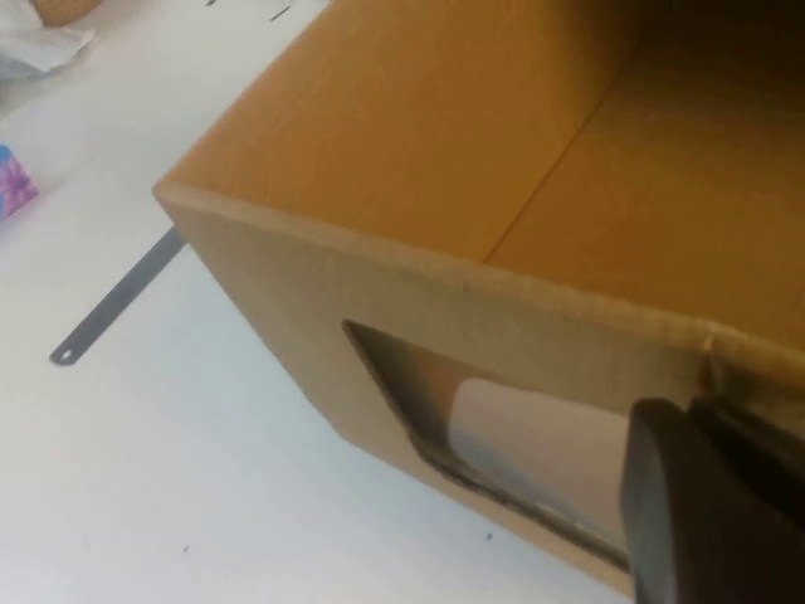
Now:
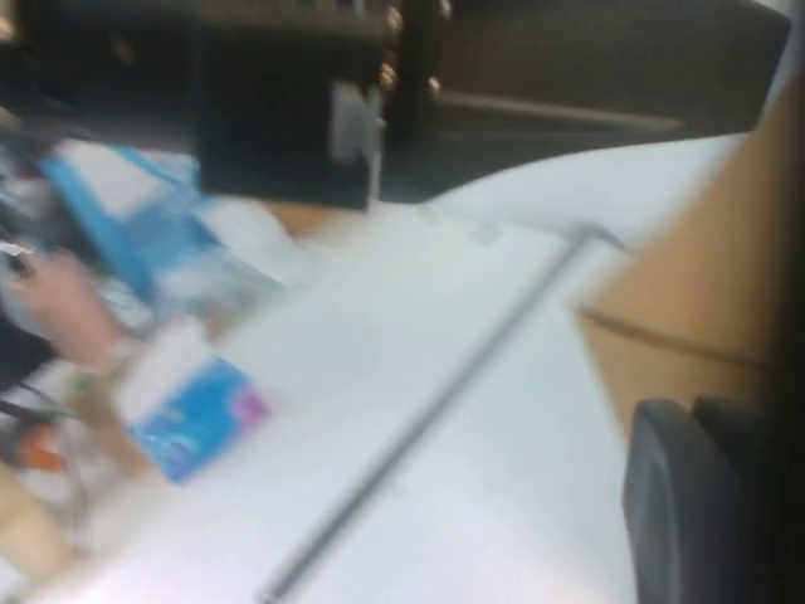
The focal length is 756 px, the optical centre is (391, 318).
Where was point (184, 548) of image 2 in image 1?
out of view
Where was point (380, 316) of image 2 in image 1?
[164, 96]
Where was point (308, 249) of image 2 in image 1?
[65, 37]
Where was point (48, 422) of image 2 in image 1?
out of view
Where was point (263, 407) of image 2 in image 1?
[34, 189]
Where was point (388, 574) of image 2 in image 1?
[208, 320]
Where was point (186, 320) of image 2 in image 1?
out of view
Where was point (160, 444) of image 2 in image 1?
out of view
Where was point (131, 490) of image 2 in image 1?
out of view
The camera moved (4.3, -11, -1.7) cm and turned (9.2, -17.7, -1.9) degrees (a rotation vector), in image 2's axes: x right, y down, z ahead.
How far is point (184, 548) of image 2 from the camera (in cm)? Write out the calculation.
Match in image 1: out of view, so can't triangulate
Depth by eye ≈ 74.7 cm
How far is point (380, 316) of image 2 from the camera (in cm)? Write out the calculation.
Match in image 1: (164, 96)
Lens distortion: small
With the camera's turn undone = (164, 96) rotated by (-9.2, 17.7, 1.9) degrees = (413, 227)
Shift in y = 227 − 316 = -89 px
Pixels from centre = 227 − 318 = -91 px
Depth = (focal length × move down − pixels from centre × move ahead) ÷ shift = (756 × (-11) − (-91) × (-1.7)) ÷ (-89) = (-8316 − 154.7) ÷ (-89) = -8470.7 ÷ (-89) = 95.2 cm
